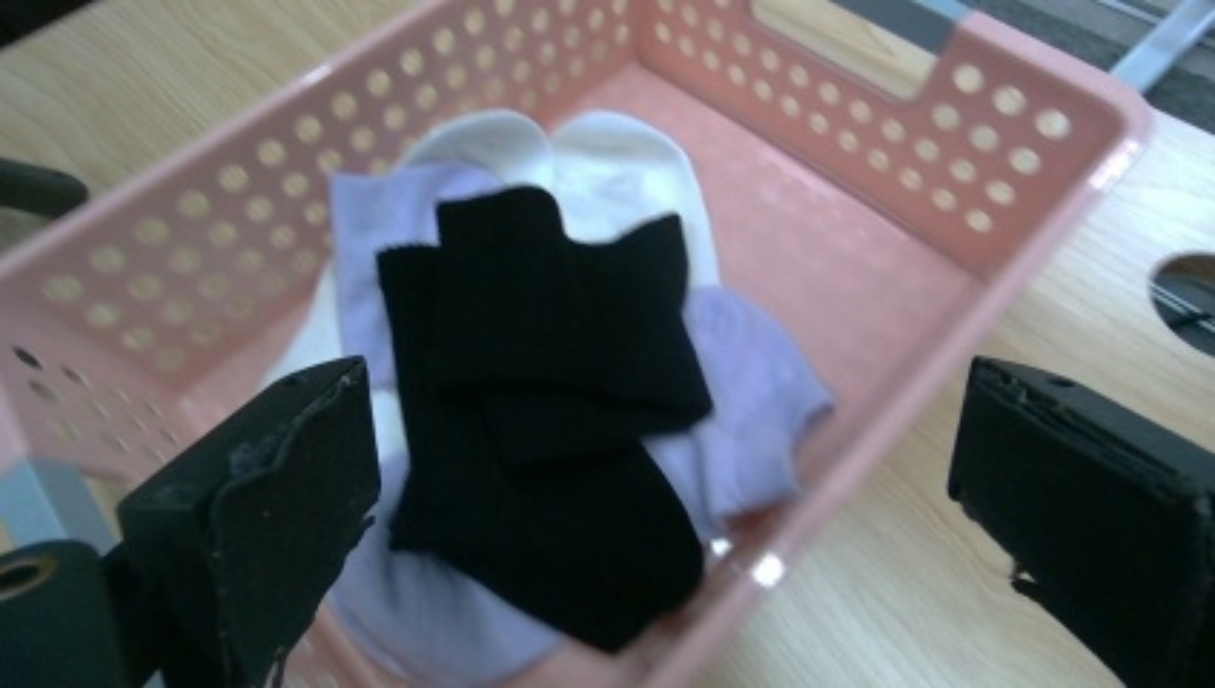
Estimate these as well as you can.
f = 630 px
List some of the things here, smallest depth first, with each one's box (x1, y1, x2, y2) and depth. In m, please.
1. black sock: [378, 247, 702, 651]; 0.179 m
2. black sock: [427, 186, 711, 467]; 0.191 m
3. lavender sock: [266, 278, 831, 685]; 0.192 m
4. white sock: [261, 269, 562, 685]; 0.192 m
5. lavender sock: [330, 163, 501, 390]; 0.238 m
6. pink plastic basket: [0, 0, 1149, 685]; 0.259 m
7. white sock: [550, 112, 719, 287]; 0.272 m

